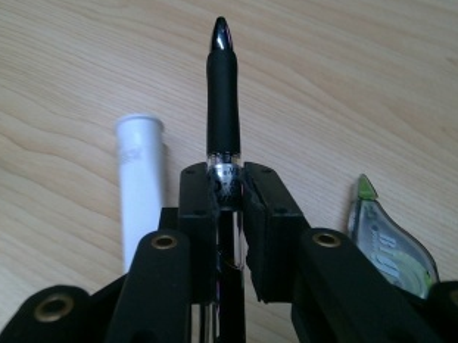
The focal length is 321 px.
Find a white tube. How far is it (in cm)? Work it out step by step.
Location: (140, 183)
Edge pixels: (119, 194), (163, 193)
Size in the image = √((163 - 119)² + (194 - 193)²) = 44 px
True size ≈ 2.1 cm
Depth = focal length · true size / size in the image = 321 · 2.1 / 44 = 15.3 cm
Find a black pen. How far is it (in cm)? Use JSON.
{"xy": [223, 101], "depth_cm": 9.6}
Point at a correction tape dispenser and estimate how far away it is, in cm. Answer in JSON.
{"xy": [392, 248], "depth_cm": 14.1}
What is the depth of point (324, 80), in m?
0.200
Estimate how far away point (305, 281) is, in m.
0.068
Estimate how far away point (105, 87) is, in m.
0.202
